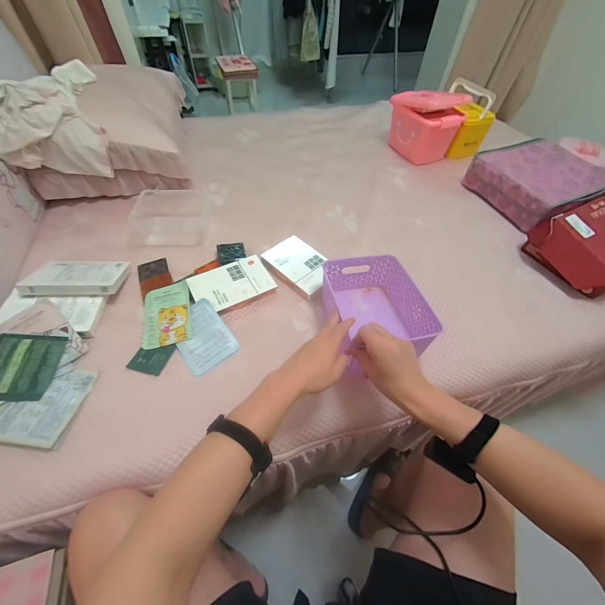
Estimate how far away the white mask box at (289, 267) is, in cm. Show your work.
Edges: (272, 247), (321, 287)
Actual size: about 17.1 cm
Size in the image = sqrt((321 - 272)^2 + (287 - 247)^2) = 63 px
Focal length: about 290 px
Distance = focal length * actual size / size in the image = 290 * 17.1 / 63 = 78.7 cm
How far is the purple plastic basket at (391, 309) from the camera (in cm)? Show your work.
Edges: (324, 307), (431, 308)
Actual size: about 23.9 cm
Size in the image = sqrt((431 - 324)^2 + (308 - 307)^2) = 107 px
Distance = focal length * actual size / size in the image = 290 * 23.9 / 107 = 64.8 cm
